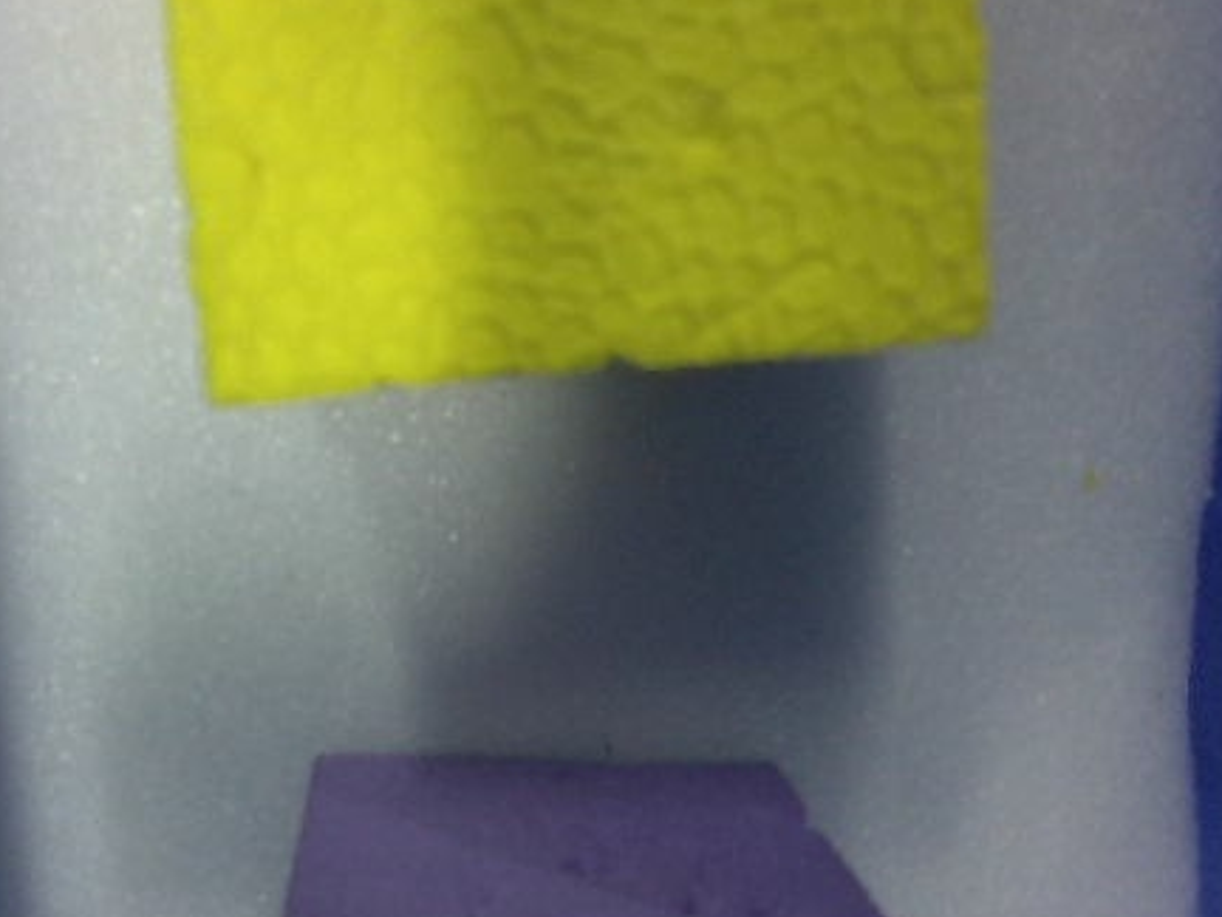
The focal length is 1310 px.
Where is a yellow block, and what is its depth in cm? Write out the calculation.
Location: (513, 120)
Edge pixels: (181, 139), (982, 74)
Span in the image = sqrt((982 - 181)^2 + (139 - 74)^2) = 804 px
True span: about 5.6 cm
Distance = focal length * true span / span in the image = 1310 * 5.6 / 804 = 9.1 cm
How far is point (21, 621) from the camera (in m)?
0.16
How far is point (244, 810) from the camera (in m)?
0.17
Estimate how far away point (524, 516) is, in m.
0.16
